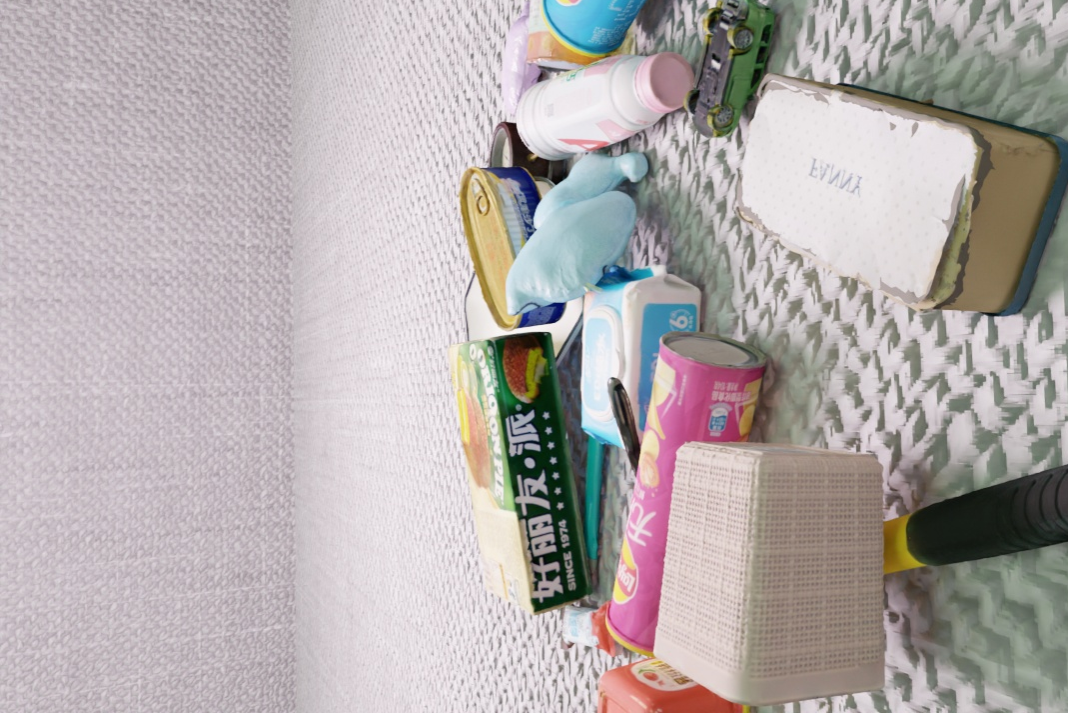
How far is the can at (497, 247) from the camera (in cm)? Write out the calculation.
Opposite edges: (491, 167), (525, 327)
Physical span parallel to the image plane ≈ 14.1 cm
Apparent span = √((525 - 491)² + (327 - 167)²) = 164 px
Focal length ≈ 920 px
Depth = focal length × physical span / apparent span = 920 × 14.1 / 164 = 79.1 cm
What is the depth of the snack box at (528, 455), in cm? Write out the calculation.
Opposite edges: (498, 337), (542, 612)
Physical span parallel to the image plane ≈ 25.1 cm
Apparent span = √((542 - 498)² + (612 - 337)²) = 278 px
Depth = focal length × physical span / apparent span = 920 × 25.1 / 278 = 83.1 cm
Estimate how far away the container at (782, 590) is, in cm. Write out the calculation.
Opposite edges: (768, 444), (768, 705)
Physical span parallel to the image plane ≈ 13.0 cm
Apparent span = 705 - 444 = 261 px
Depth = focal length × physical span / apparent span = 920 × 13.0 / 261 = 45.8 cm
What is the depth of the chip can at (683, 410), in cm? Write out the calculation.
Opposite edges: (714, 335), (650, 655)
Physical span parallel to the image plane ≈ 21.6 cm
Apparent span = √((714 - 650)² + (655 - 335)²) = 326 px
Depth = focal length × physical span / apparent span = 920 × 21.6 / 326 = 61.0 cm
